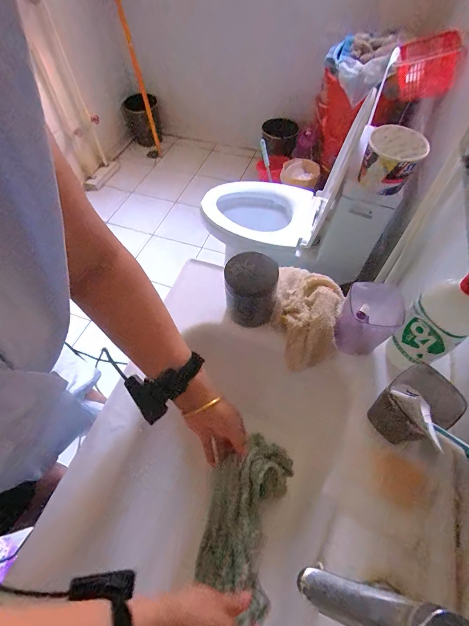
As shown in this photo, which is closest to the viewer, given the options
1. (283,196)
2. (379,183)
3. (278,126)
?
(379,183)

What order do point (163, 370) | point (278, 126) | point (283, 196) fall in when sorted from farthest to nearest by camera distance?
1. point (278, 126)
2. point (283, 196)
3. point (163, 370)

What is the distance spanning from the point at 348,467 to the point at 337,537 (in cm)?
10.0

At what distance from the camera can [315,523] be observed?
488mm

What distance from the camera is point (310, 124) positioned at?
5.803ft

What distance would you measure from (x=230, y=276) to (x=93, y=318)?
192 millimetres

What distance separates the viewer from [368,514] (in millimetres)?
453

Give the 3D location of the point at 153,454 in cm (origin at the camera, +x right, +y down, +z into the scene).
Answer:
(-12.2, 21.2, 46.6)

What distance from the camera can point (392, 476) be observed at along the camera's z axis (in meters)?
0.44

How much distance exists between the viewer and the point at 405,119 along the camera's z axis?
1304 mm

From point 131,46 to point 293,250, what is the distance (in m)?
2.09

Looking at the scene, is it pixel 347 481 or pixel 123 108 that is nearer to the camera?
pixel 347 481

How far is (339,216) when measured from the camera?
38.77 inches

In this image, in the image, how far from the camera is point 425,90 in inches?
38.30

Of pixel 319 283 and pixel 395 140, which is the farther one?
pixel 395 140

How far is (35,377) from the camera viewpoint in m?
0.28

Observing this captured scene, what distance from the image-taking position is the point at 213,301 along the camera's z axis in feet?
2.10

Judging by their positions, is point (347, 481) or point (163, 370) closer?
point (163, 370)

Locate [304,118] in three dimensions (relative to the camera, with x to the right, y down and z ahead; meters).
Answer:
(0.405, -1.127, 1.800)

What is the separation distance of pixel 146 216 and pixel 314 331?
1773 mm

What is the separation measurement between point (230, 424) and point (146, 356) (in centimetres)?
16.5

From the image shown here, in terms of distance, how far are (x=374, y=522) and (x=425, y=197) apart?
795 mm

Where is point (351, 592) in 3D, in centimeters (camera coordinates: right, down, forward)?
(10.0, 23.8, 26.5)
